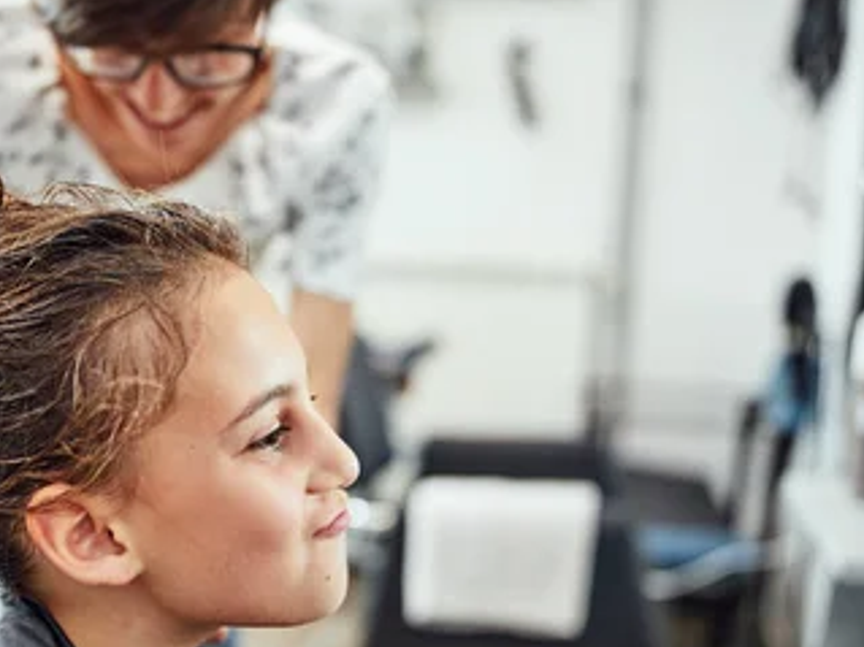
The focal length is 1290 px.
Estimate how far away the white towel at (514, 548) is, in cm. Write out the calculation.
Endpoints: (403, 558), (594, 558)
Real size ≈ 33.5 cm
Size in pixels = 594 − 403 = 191 px
Depth = focal length × real size ÷ size in pixels = 1290 × 33.5 ÷ 191 = 226.3 cm
